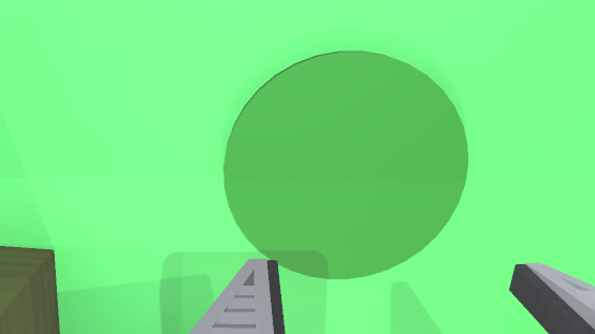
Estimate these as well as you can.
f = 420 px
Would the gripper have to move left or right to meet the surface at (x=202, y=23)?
Left
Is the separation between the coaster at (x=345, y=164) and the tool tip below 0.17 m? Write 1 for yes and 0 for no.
1
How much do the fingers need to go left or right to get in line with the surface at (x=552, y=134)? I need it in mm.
85 mm right
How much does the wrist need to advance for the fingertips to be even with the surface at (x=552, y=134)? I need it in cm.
7.8 cm
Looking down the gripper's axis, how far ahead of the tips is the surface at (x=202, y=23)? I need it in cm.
7.8 cm
